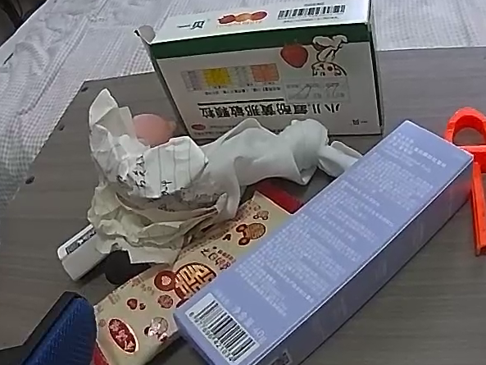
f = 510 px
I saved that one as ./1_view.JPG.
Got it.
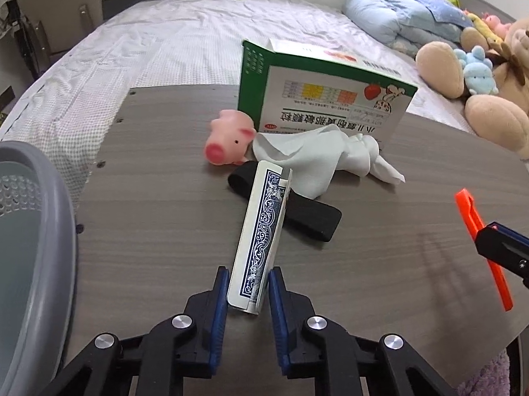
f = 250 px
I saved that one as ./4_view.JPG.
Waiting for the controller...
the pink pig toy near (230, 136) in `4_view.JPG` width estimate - 2.8 centimetres
